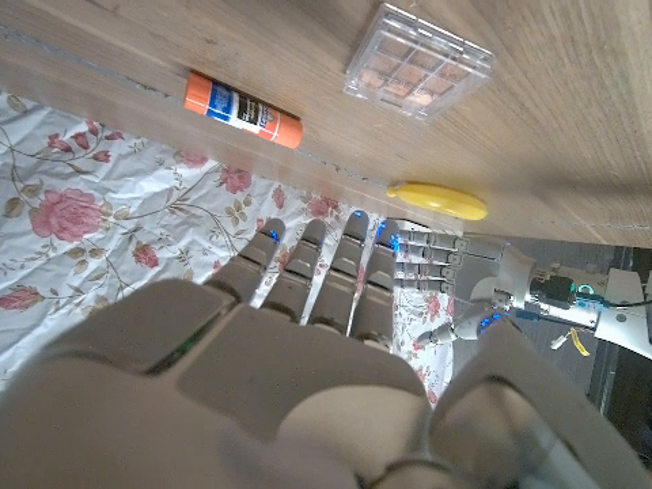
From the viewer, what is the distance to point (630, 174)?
269 mm

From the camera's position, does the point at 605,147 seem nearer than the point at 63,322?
Yes

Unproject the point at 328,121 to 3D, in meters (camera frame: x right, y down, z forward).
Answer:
(0.003, -0.114, 0.310)

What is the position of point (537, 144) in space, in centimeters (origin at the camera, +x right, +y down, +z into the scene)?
(18.5, -8.0, 25.3)

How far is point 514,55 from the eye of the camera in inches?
6.39

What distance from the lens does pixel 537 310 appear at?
35.5cm

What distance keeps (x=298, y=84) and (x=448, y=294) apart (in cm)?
32.7

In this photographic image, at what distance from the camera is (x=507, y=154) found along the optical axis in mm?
287

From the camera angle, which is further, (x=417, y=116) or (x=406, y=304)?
(x=406, y=304)

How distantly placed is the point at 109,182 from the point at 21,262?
16.1cm

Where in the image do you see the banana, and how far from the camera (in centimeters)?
[436,203], 45.0 centimeters

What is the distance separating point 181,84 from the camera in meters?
0.304

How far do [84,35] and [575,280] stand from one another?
0.492 meters

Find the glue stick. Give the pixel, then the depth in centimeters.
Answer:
[243, 109], 28.7 centimeters

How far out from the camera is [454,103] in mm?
223

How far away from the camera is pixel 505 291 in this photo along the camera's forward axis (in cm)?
37.0

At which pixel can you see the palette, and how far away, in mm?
(420, 63), 180 mm

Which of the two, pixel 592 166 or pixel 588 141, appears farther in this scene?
pixel 592 166

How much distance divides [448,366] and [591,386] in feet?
3.383

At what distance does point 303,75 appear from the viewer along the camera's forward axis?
0.236m
